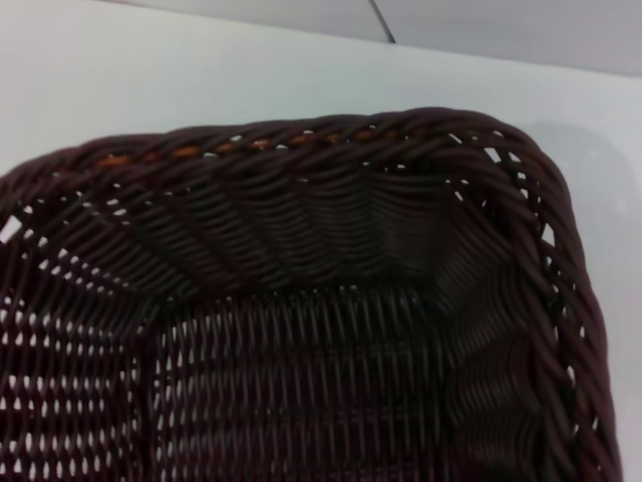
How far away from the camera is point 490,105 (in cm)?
28.8

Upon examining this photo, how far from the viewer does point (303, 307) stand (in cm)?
30.1
